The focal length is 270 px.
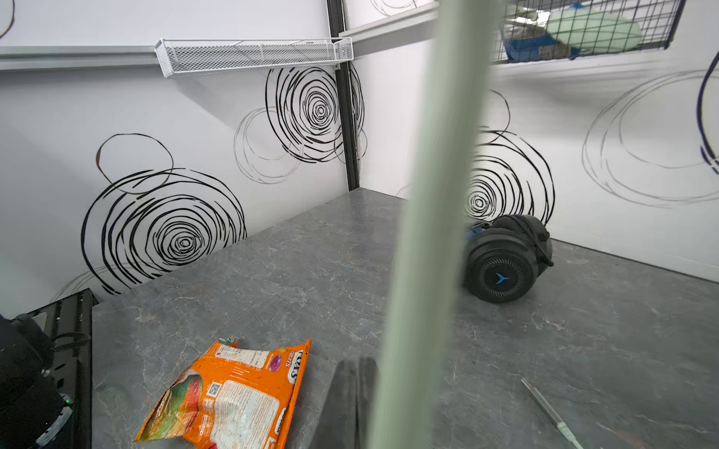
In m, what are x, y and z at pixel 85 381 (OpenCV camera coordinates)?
(-0.367, 0.196, 0.348)

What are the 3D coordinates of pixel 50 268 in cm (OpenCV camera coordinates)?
(-58.2, 7.7, 48.6)

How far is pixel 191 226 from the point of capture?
2.077ft

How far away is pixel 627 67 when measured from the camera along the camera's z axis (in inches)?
16.55

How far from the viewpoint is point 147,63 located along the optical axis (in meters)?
0.488

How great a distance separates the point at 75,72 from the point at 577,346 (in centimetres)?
87.0

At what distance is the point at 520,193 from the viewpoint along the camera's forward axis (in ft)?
1.952

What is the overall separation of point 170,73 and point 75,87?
15.9cm

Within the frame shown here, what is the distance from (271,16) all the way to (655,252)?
919 millimetres

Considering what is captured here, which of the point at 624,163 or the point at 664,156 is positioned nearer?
the point at 664,156

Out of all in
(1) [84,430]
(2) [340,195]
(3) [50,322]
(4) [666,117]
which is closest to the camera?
(1) [84,430]

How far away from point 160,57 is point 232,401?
1.859ft

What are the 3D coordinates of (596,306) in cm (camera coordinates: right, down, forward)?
(33.6, 10.9, 38.3)

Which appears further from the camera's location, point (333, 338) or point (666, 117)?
point (666, 117)

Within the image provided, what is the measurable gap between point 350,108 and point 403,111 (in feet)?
0.639

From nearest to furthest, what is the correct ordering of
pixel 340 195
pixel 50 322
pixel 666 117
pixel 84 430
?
pixel 84 430 < pixel 666 117 < pixel 50 322 < pixel 340 195

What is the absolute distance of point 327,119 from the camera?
0.831 metres

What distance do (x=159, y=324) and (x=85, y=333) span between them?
0.397 ft

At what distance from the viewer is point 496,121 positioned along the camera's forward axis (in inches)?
22.99

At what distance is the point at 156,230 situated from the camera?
588 millimetres

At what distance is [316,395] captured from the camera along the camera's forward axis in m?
0.310

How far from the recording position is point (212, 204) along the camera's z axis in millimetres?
655
